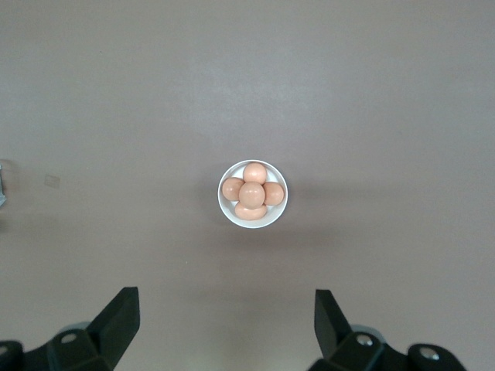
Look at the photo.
For the tool tip to get to the egg located at 255,171, move it 0.02 metres to the right, 0.04 metres up and 0.34 metres forward.
The gap between the jaw tips and the white bowl located at 274,212 is about 0.37 metres.
